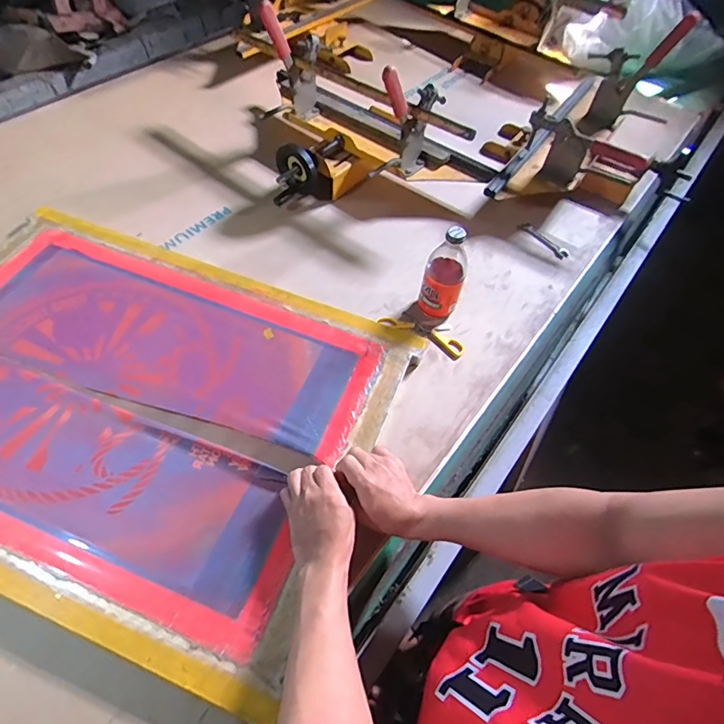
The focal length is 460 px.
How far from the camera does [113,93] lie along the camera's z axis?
1.115 metres

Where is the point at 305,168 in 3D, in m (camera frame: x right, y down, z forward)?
(-0.106, -0.367, 0.865)

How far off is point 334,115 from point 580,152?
52.6 cm

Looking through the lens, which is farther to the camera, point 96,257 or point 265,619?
point 96,257

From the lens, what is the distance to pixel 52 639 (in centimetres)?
49.7

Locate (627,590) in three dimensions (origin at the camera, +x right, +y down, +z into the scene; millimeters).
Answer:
(188, 162, 322)

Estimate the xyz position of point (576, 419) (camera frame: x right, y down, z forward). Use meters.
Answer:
(0.889, 0.239, 1.891)

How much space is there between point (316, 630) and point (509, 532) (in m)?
0.225

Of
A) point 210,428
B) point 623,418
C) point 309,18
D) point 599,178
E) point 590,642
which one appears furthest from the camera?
point 623,418

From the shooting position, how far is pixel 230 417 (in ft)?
2.129

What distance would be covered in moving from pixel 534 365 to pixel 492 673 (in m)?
0.553

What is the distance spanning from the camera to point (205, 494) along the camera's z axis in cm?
58.4

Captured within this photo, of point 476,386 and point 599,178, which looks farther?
point 599,178

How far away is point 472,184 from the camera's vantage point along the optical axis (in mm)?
914

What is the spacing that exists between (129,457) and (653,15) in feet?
5.415

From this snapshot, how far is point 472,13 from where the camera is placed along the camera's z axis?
1311mm

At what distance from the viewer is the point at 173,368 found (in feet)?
2.227

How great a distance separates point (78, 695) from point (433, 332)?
65.6 cm

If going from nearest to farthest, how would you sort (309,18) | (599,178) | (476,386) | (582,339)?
(476,386)
(582,339)
(599,178)
(309,18)

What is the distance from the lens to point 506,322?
2.678 ft

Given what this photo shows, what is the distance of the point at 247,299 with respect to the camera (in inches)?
29.71

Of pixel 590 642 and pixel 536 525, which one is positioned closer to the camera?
pixel 590 642

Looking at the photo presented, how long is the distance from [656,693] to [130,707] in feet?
1.654
